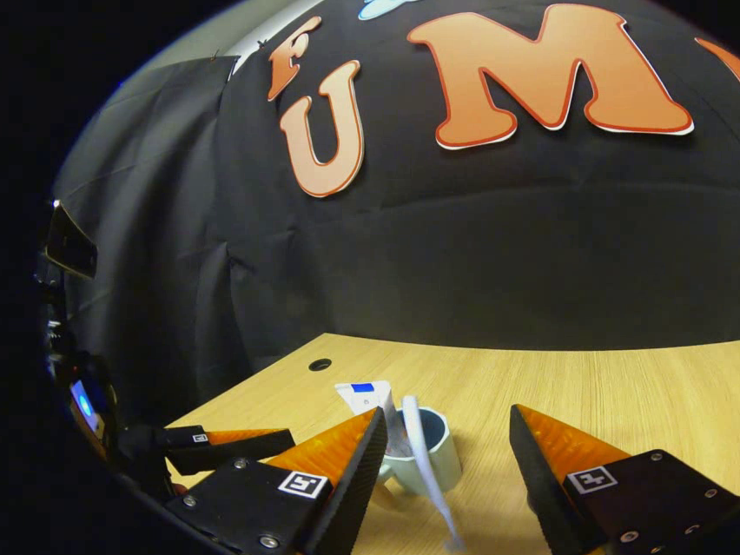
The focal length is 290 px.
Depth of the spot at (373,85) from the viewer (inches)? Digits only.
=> 14.7
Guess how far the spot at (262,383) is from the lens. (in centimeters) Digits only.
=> 53.8
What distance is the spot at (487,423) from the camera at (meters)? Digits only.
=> 0.274
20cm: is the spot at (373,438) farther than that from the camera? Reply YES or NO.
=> NO
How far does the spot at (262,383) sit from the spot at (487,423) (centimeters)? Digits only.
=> 46.4
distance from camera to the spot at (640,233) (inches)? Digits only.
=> 8.6
